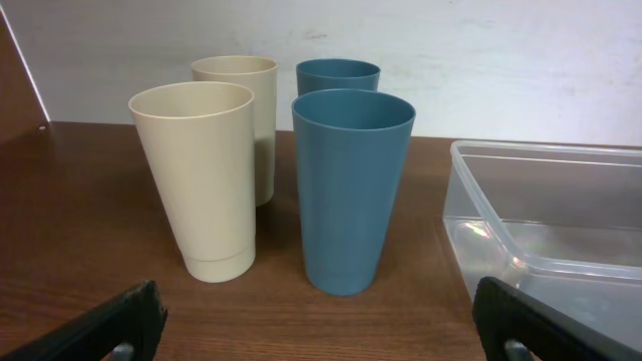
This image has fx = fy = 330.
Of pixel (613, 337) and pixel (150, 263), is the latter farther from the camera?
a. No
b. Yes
b

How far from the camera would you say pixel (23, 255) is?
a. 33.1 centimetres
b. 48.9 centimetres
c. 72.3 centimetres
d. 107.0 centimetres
a

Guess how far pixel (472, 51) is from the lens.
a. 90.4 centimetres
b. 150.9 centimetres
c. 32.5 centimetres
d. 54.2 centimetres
d

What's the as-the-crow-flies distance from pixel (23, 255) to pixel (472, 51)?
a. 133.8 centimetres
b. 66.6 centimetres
b

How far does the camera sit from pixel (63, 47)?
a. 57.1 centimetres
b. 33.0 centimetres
a

